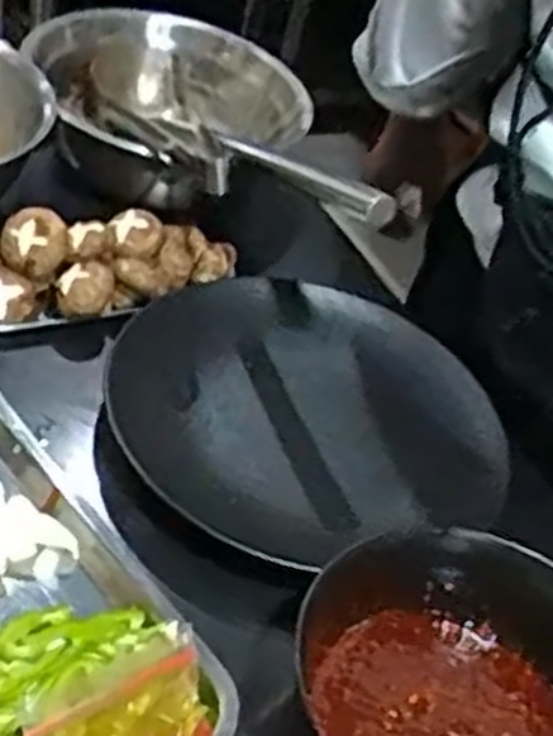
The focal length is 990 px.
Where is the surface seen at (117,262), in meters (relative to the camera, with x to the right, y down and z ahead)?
(-0.117, -0.076, 0.730)

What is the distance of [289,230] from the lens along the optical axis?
37.91 inches

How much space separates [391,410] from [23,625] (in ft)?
1.03

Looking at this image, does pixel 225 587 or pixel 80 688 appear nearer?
pixel 80 688

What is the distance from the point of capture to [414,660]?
1.797 ft

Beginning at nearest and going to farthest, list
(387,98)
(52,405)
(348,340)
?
(52,405), (348,340), (387,98)

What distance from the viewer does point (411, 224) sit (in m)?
1.06

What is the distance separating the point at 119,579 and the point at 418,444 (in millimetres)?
245

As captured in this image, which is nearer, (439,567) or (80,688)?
(80,688)

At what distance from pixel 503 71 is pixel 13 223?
1.272ft

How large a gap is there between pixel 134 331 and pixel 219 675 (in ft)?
0.93

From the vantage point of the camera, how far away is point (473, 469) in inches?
27.21

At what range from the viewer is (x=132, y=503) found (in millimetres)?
623

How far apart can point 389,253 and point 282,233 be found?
162 mm

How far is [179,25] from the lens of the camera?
926mm

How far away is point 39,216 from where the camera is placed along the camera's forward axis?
2.285 ft

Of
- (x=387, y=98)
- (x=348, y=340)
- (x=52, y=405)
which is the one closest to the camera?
(x=52, y=405)

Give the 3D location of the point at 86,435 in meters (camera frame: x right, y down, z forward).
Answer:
(-0.127, 0.045, 0.659)

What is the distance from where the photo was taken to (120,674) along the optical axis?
0.49 m

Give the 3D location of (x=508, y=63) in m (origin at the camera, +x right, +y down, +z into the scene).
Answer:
(0.172, -0.226, 0.790)

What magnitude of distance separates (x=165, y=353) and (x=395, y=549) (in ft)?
0.76

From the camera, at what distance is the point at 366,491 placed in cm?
67.8

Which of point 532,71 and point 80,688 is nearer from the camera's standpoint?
point 80,688
